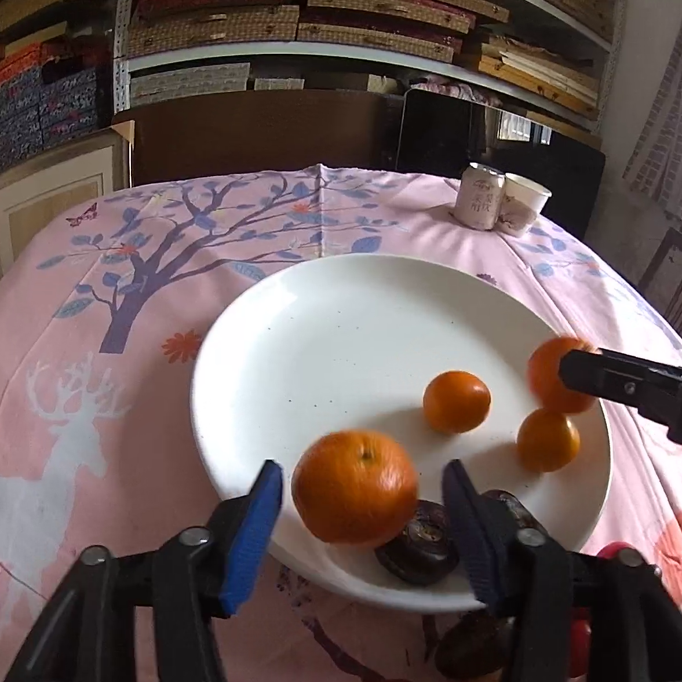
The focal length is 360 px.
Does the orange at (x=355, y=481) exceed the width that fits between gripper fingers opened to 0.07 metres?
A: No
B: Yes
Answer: A
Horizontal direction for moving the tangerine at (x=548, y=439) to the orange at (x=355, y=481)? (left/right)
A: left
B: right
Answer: A
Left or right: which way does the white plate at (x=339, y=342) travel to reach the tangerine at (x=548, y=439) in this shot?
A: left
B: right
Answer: B
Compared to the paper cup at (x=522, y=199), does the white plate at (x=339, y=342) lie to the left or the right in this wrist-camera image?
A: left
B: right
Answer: A
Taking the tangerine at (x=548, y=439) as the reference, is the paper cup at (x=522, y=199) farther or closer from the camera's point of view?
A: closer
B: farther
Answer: B
